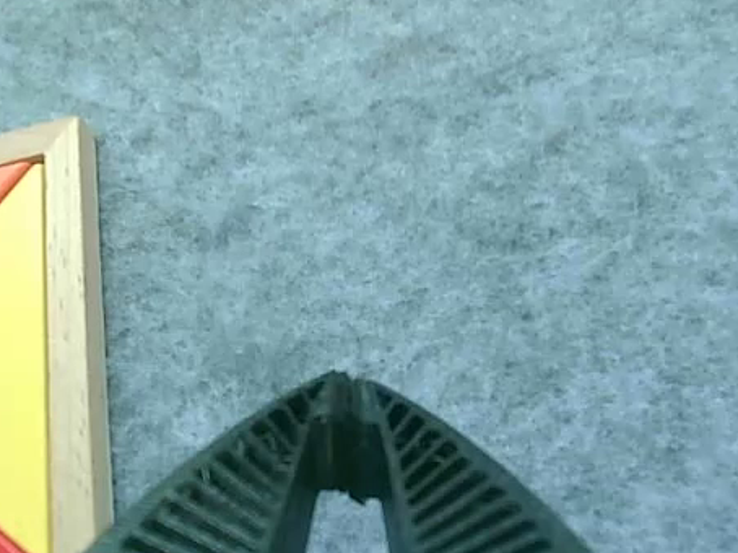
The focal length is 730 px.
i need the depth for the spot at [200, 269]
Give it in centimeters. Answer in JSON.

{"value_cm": 17.6}

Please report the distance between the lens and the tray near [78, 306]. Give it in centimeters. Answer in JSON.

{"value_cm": 16.9}

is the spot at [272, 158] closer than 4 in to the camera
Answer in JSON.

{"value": false}

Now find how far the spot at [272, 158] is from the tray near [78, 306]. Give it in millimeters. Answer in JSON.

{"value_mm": 57}

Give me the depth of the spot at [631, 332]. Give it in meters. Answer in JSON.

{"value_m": 0.153}

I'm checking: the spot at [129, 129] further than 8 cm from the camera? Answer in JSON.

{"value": true}

